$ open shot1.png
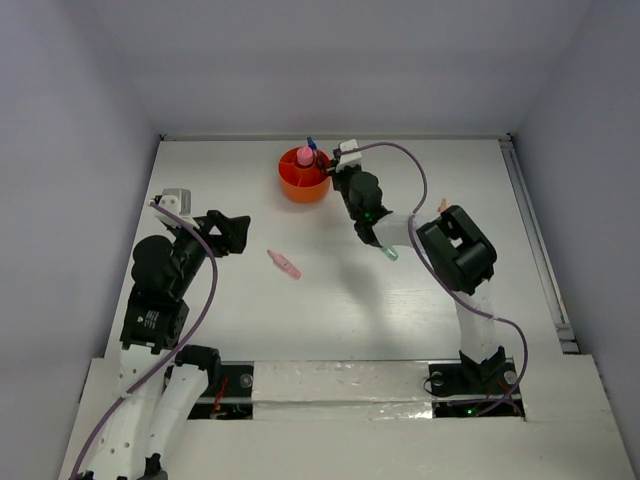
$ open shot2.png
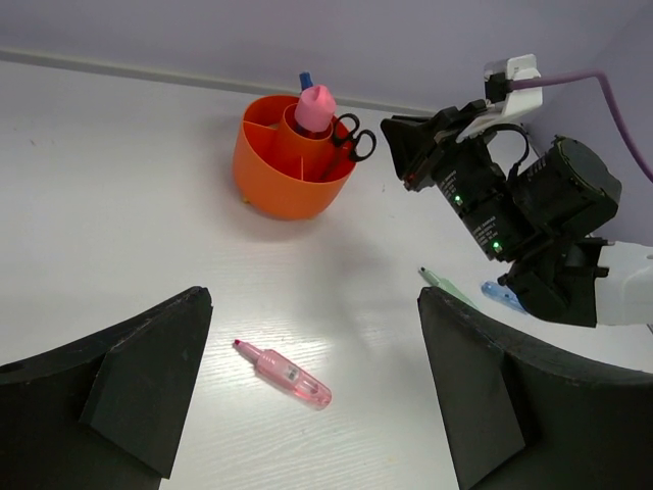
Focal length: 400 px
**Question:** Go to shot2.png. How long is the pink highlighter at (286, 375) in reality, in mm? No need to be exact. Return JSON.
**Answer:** {"result_mm": 119}

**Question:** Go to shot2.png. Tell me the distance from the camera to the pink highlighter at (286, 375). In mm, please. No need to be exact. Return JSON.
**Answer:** {"result_mm": 413}

